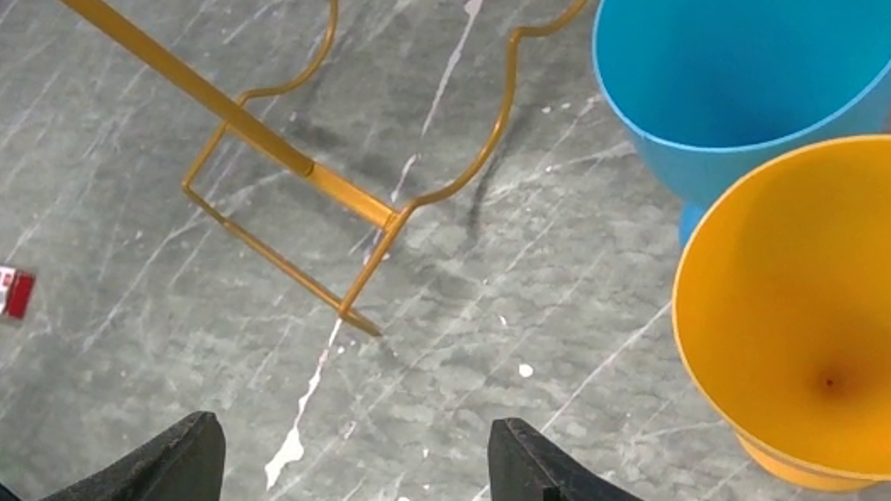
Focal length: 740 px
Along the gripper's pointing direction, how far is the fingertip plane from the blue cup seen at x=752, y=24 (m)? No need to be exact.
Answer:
Roughly 0.16 metres.
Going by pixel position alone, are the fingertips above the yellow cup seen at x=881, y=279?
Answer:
Nope.
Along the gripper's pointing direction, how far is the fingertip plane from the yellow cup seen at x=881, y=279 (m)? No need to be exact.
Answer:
Roughly 0.07 metres.
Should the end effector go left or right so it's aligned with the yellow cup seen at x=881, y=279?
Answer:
Right.
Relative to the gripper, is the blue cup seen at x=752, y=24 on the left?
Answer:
Nope.
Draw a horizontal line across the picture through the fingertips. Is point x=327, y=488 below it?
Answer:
Yep.
